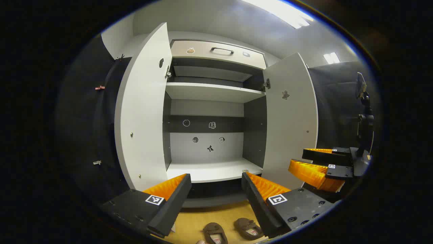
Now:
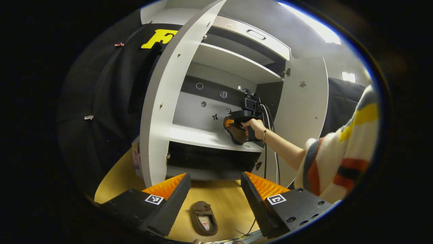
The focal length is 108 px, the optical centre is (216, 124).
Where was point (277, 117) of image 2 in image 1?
[268, 137]
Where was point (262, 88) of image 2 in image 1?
[249, 107]
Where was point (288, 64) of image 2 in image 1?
[265, 74]
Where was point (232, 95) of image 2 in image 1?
[220, 123]
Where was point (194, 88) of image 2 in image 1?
[182, 126]
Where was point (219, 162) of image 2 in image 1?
[226, 190]
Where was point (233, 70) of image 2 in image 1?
[213, 98]
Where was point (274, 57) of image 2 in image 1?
[249, 71]
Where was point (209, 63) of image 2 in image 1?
[187, 97]
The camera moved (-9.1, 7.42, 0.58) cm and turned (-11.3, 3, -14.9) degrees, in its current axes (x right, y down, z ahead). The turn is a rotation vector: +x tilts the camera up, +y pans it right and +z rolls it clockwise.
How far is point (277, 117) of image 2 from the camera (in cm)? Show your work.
Match in image 1: (268, 137)
Lens distortion: too large to triangulate
Estimated depth ≈ 47.8 cm
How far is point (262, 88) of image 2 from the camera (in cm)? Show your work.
Match in image 1: (249, 107)
Lens distortion: too large to triangulate
Estimated depth ≈ 64.0 cm
